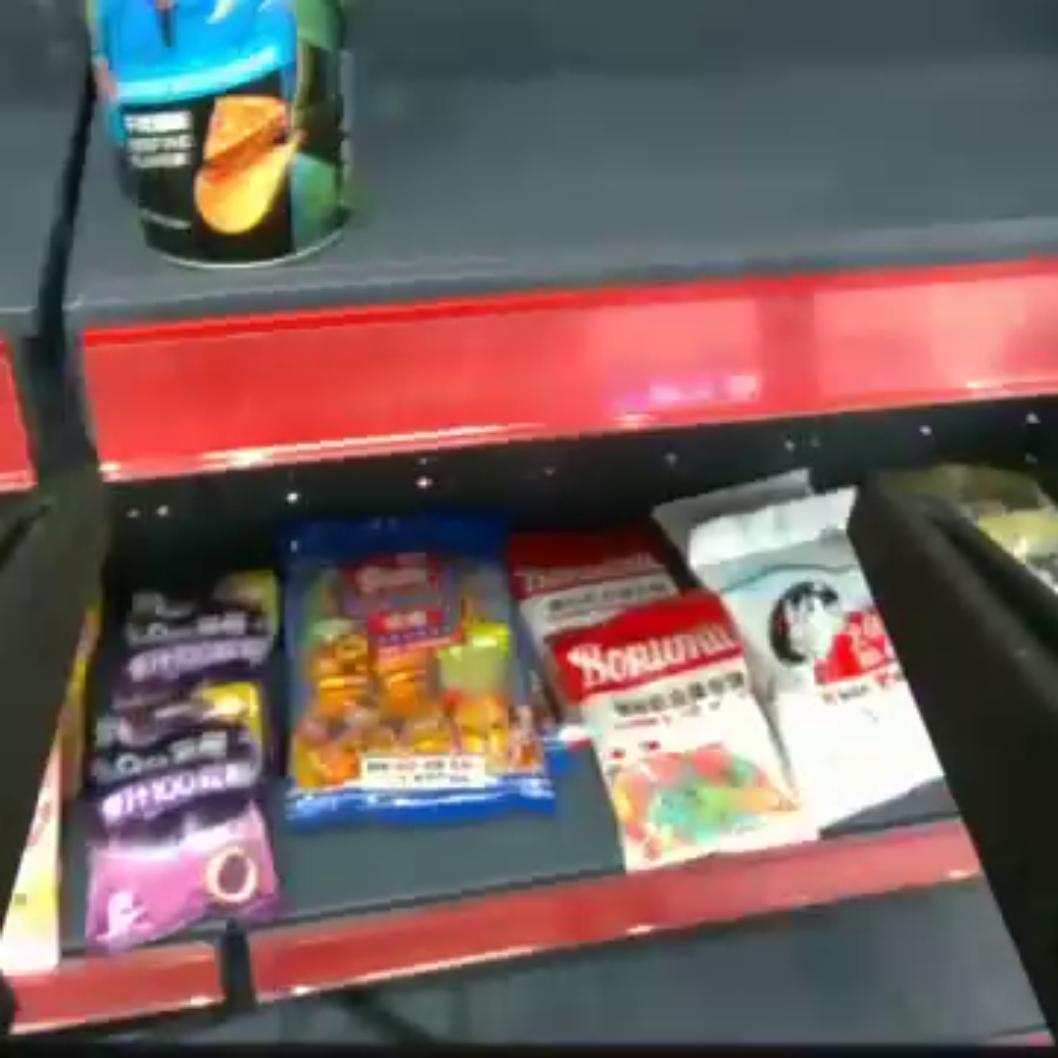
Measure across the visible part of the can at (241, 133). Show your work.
Real size ≈ 6.2 cm
Opposite edges: (110, 133), (348, 133)
Size in the image = 348 - 110 = 238 px
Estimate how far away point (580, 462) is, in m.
0.73
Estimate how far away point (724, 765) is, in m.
0.60
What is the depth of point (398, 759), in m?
0.57
